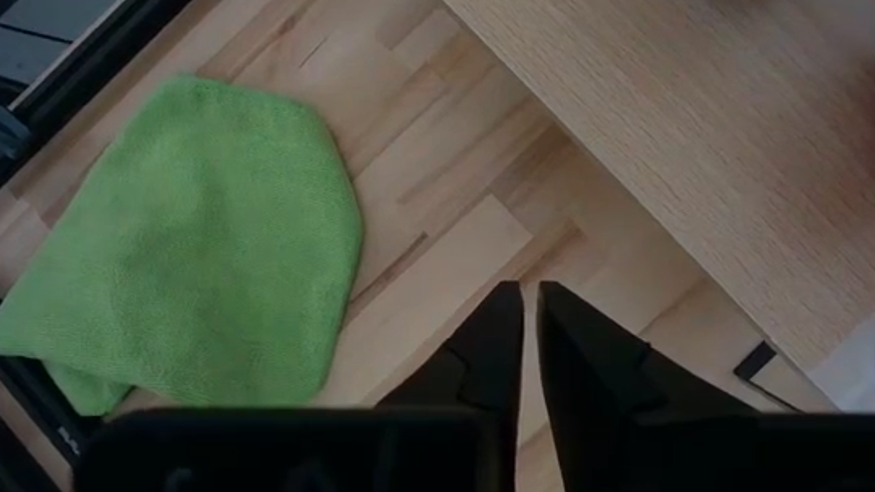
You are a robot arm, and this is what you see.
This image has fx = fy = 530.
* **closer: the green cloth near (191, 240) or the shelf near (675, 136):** the shelf
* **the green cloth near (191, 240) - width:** 208 mm
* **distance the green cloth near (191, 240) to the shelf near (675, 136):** 304 mm
